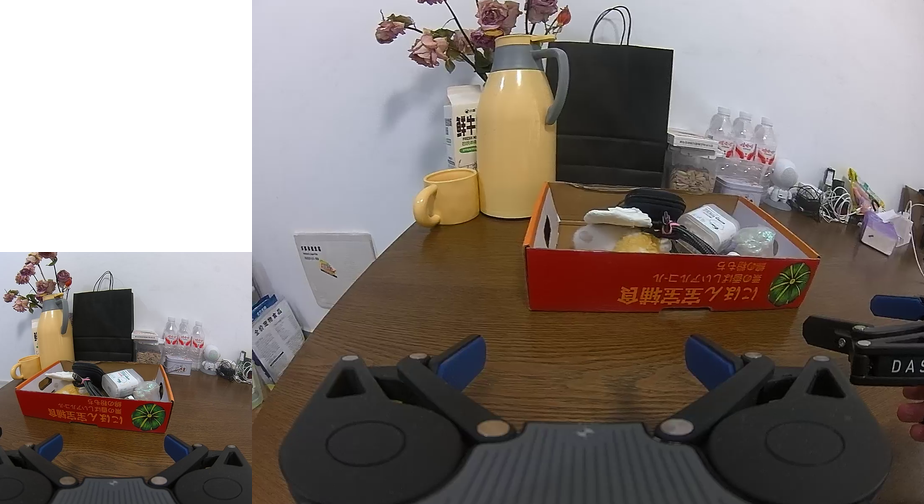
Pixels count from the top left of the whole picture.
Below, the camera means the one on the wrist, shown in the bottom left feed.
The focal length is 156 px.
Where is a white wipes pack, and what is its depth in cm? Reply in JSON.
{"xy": [121, 381], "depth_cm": 35.0}
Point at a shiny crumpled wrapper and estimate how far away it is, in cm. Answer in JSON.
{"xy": [146, 390], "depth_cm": 31.7}
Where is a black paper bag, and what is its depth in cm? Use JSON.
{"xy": [103, 325], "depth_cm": 57.1}
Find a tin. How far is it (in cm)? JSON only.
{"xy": [177, 366], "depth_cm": 56.0}
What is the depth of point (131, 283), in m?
0.551
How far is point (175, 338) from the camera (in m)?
0.589
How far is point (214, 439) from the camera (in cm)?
25.8
